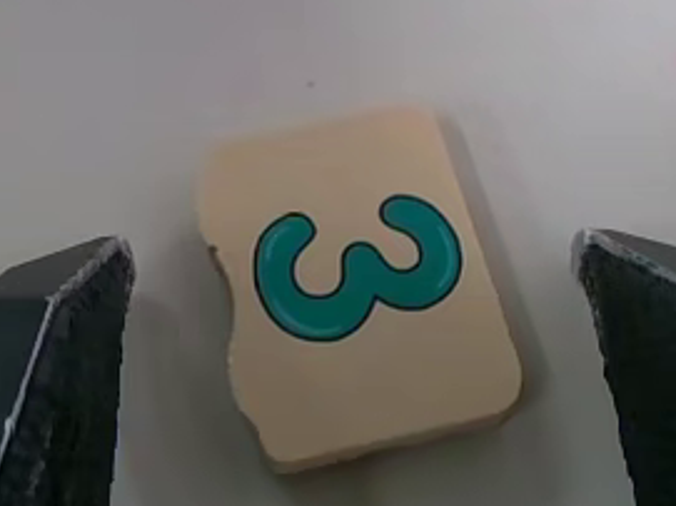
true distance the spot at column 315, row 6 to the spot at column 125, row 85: 2.6 cm
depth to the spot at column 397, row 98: 11.6 cm
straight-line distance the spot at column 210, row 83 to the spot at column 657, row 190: 5.3 cm
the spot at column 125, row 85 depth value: 11.7 cm
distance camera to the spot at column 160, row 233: 10.9 cm
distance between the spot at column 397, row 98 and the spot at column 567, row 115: 2.0 cm
